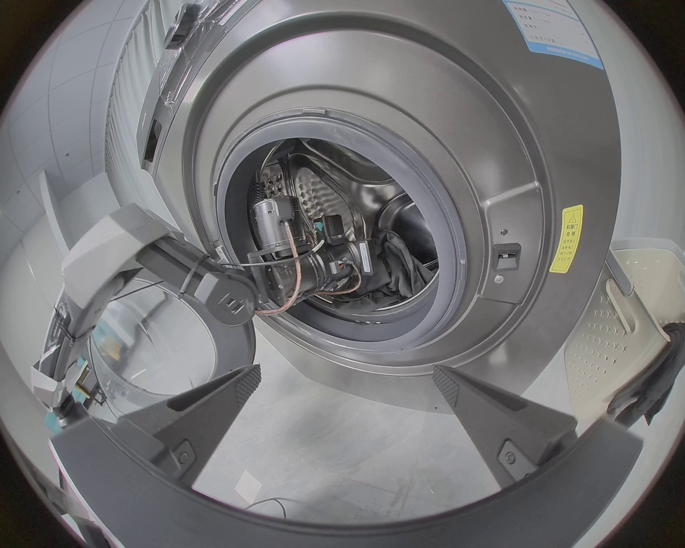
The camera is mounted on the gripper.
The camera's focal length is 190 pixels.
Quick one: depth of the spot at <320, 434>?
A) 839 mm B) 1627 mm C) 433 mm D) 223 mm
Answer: C
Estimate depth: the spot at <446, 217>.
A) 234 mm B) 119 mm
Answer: B
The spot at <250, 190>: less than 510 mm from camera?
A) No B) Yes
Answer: B
